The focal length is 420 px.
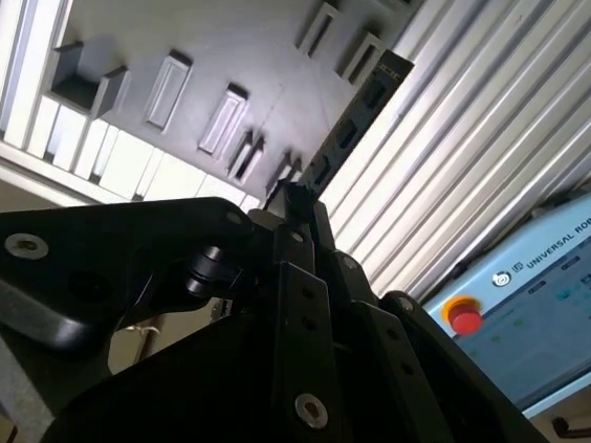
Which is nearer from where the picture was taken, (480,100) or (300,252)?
(300,252)

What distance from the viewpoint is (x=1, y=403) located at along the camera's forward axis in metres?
0.065

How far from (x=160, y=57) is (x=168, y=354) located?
284 millimetres

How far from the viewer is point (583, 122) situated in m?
0.348

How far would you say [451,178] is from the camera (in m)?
0.369

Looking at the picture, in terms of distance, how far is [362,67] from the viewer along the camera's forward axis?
298 millimetres

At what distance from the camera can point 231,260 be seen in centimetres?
10.5

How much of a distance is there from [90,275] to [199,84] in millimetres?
271

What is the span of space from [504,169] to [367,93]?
10.74 inches

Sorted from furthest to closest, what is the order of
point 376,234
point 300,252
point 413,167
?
point 376,234, point 413,167, point 300,252

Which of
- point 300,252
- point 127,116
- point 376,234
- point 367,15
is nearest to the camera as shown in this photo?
point 300,252

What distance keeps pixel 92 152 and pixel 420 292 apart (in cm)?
33.9

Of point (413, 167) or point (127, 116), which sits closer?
point (127, 116)

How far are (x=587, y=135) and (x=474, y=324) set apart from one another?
189mm

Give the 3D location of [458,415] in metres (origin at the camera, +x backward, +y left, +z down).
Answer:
(-0.090, -0.036, 0.042)

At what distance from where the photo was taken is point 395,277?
42.0 centimetres

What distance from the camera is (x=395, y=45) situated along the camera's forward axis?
1.027 ft

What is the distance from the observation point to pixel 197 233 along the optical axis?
0.096 metres

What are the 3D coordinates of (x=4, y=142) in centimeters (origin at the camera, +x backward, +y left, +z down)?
(-33.7, 24.2, -6.5)

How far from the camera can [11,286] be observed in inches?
2.44

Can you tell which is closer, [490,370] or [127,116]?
[127,116]

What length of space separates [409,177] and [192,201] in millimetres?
292

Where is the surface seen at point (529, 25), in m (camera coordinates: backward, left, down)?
(-0.310, -0.172, -0.144)
